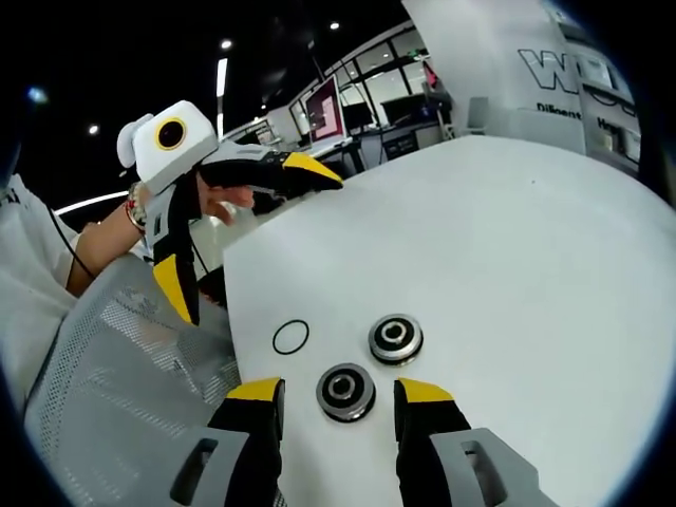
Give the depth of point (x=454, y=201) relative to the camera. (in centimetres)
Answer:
I'd say 33.2 cm.
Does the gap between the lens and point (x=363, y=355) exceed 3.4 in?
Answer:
yes
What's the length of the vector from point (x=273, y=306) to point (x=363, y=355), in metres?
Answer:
It comes to 0.142 m.
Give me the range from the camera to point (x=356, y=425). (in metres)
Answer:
Roughly 0.132 m.
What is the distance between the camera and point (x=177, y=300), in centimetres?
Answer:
The camera is 11.3 cm from point (x=177, y=300).
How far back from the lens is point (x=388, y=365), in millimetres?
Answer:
162 mm.
